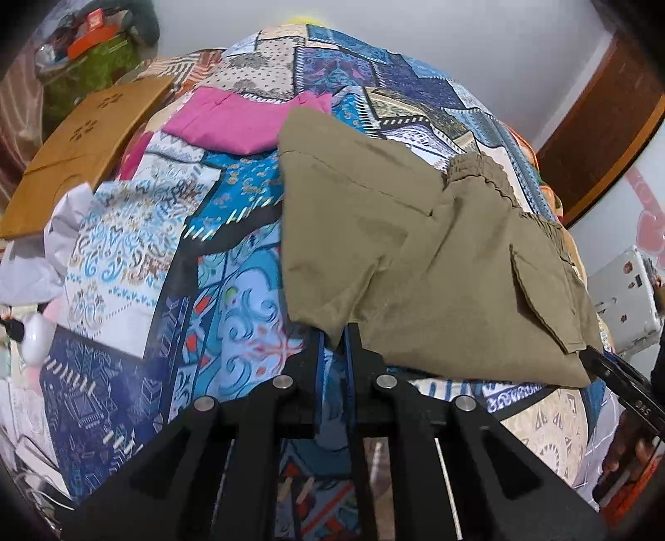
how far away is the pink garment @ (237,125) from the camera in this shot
31.0 centimeters.
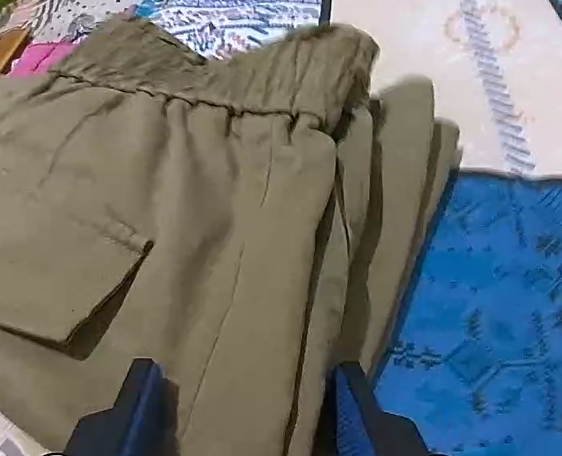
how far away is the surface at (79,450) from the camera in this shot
7.6 centimeters.
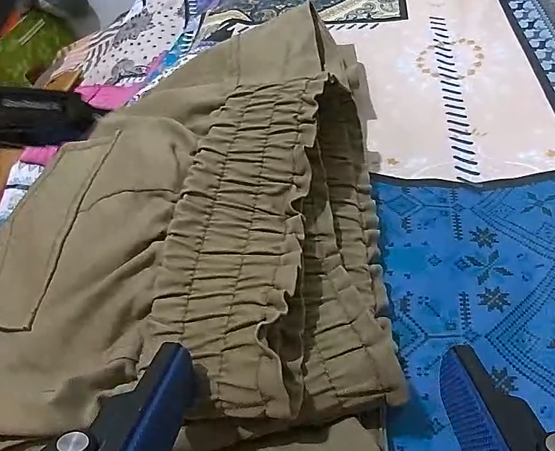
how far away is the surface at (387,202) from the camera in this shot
22.3 centimeters.
